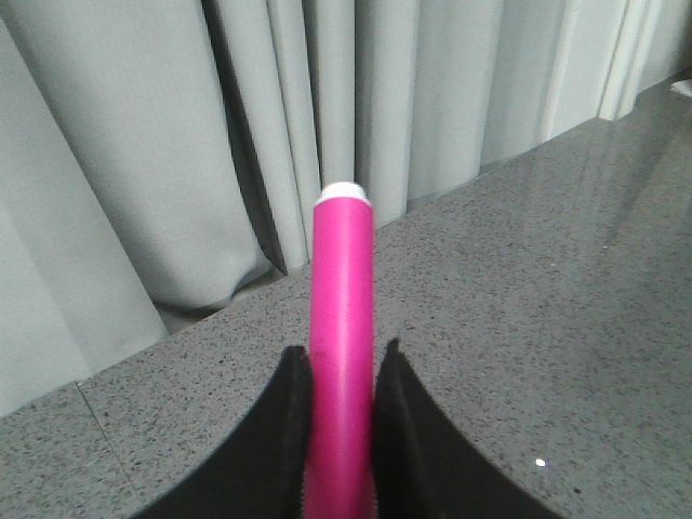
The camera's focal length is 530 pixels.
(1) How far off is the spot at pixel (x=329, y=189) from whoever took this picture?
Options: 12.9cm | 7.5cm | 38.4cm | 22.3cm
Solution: 12.9cm
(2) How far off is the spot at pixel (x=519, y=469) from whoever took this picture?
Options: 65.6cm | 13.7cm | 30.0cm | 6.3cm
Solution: 30.0cm
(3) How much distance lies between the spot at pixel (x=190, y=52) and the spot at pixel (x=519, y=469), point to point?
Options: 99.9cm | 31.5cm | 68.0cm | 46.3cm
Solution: 31.5cm
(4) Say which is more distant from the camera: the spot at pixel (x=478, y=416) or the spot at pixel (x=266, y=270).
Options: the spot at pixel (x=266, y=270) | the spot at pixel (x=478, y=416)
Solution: the spot at pixel (x=266, y=270)
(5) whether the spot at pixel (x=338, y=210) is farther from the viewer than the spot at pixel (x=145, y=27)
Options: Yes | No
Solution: No
